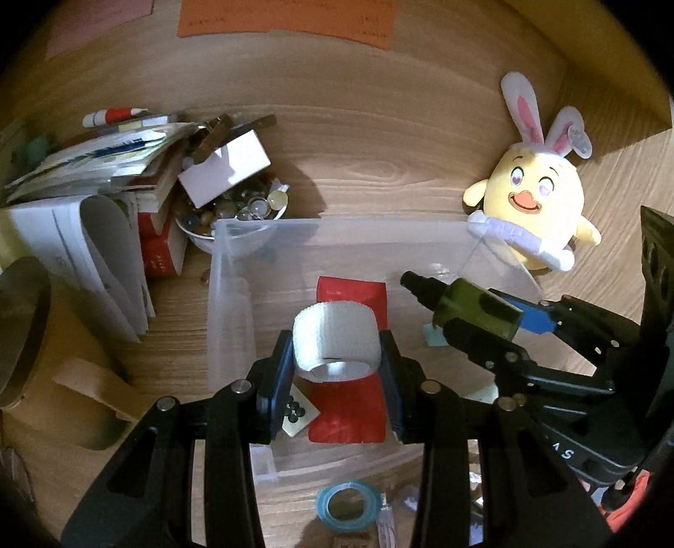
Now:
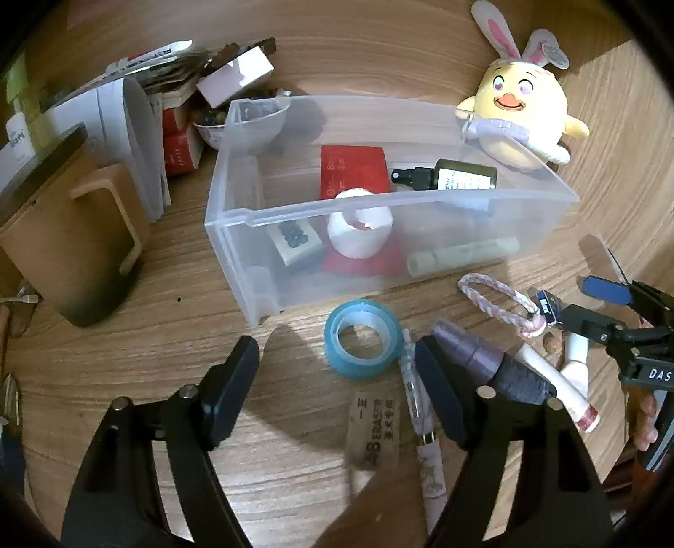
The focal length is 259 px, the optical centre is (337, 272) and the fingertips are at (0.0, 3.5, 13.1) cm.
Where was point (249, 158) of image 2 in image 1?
[239, 281]
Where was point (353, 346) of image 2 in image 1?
[339, 507]
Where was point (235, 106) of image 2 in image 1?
[222, 228]
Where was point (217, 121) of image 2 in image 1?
[202, 224]
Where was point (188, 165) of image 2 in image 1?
[171, 271]
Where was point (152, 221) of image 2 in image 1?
[136, 340]
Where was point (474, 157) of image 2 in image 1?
[475, 257]
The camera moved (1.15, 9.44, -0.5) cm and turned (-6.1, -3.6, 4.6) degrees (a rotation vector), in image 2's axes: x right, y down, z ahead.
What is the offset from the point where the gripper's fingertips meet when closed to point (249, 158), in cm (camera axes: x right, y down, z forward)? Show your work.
Same point in image 1: (239, 281)
Lens distortion: too large to triangulate
Depth by eye ≈ 20.7 cm
Right of the camera ≈ -7.8 cm
Down from the camera ≈ -10.2 cm
From the fingertips = (right, down, depth) - fingertips = (-7.8, -10.2, 20.7) - (0.0, 3.5, 13.1) = (-7.8, -13.7, 7.6) cm
Between the fingers? no
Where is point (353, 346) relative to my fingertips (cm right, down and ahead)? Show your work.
Same point in image 1: (339, 507)
Lens distortion: too large to triangulate
Depth by eye ≈ 13.7 cm
Right of the camera = (x - centre x) · depth / focal length = (353 - 337) · 13.7 / 259 = 0.8 cm
Down from the camera = (y - centre y) · depth / focal length = (346 - 272) · 13.7 / 259 = 3.9 cm
From the fingertips = (right, down, depth) - fingertips = (0.8, 3.9, 13.7) - (0.0, 3.5, 13.1) = (0.8, 0.4, 0.6) cm
Between the fingers? yes
